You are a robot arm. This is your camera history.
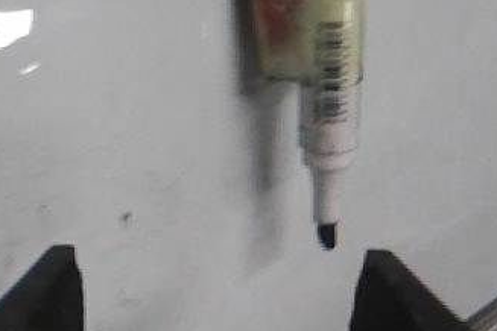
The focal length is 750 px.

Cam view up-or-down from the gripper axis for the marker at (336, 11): up
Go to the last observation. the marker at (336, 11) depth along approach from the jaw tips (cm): 6.1
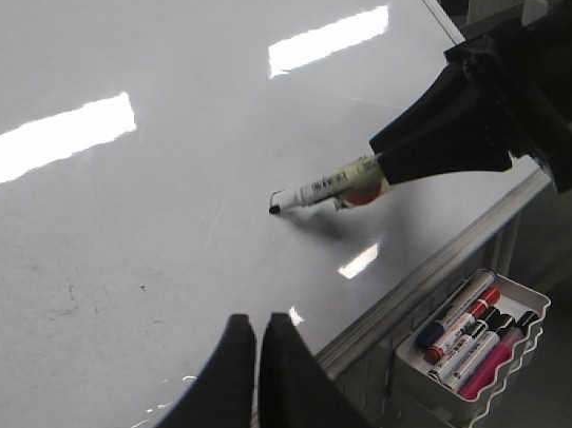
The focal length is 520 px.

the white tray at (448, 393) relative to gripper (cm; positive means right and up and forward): (18.1, -26.2, 29.3)
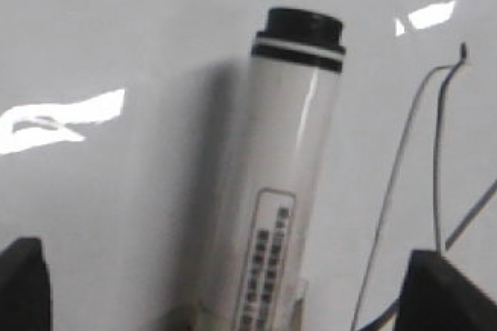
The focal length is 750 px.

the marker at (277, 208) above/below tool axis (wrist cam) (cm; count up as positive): 1.5
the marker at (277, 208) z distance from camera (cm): 11.4
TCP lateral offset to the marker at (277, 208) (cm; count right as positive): 0.8
